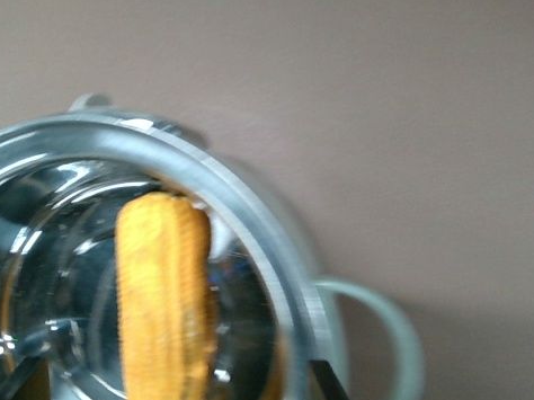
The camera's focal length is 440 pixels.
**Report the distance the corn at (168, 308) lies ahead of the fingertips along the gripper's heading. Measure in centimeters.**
3.7

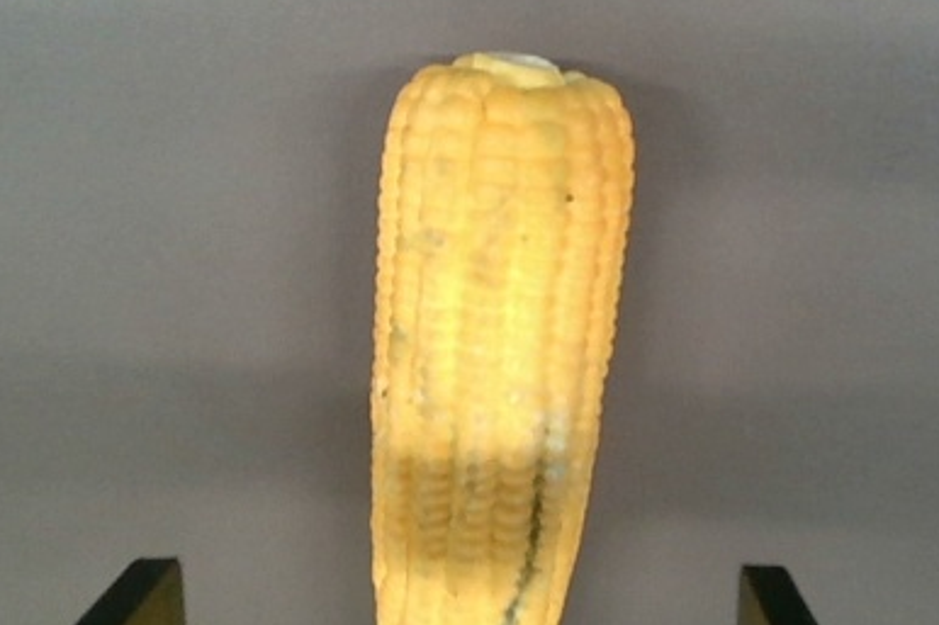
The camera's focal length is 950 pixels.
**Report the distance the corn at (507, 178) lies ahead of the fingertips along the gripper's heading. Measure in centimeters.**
1.2

